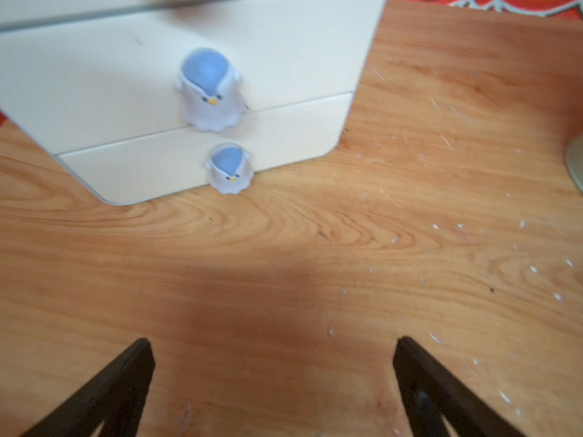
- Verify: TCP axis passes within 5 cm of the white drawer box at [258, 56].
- no
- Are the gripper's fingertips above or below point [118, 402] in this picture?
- above
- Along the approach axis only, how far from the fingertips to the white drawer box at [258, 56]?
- 6.8 cm
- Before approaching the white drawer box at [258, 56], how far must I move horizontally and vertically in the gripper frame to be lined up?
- left 0.6 cm / up 9.6 cm
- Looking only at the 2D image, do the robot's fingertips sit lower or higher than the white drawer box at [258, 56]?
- lower
